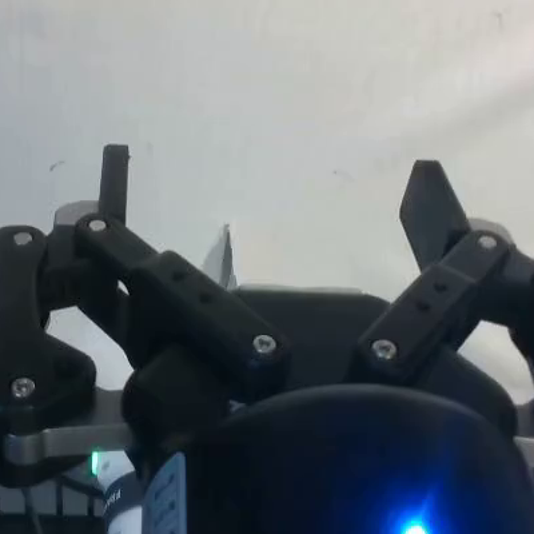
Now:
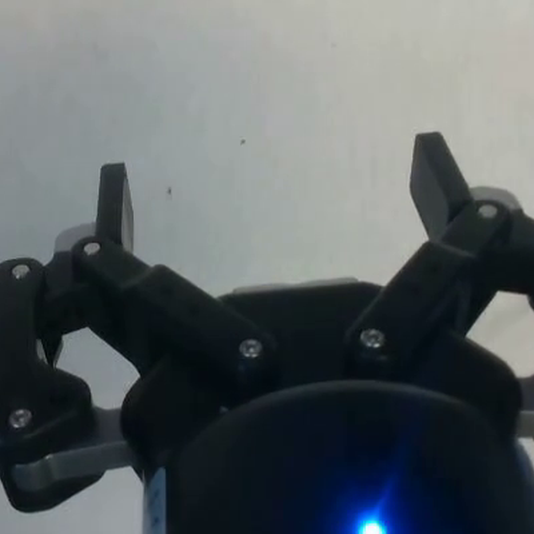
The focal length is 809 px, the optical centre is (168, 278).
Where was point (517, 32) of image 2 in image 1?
out of view
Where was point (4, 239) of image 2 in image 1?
out of view
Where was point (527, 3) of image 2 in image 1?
out of view
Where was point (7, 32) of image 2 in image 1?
out of view
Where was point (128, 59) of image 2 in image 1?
out of view
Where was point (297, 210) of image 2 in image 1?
out of view
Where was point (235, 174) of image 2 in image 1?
out of view
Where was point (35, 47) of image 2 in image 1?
out of view
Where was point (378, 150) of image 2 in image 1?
out of view
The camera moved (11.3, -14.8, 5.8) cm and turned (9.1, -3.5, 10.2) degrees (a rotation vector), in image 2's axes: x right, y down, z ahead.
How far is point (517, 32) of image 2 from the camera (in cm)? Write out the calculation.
Same point in image 1: out of view, so can't triangulate
Depth by eye: about 41.9 cm
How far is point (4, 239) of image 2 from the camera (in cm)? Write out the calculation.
Same point in image 1: out of view, so can't triangulate
Depth by eye: about 47.5 cm
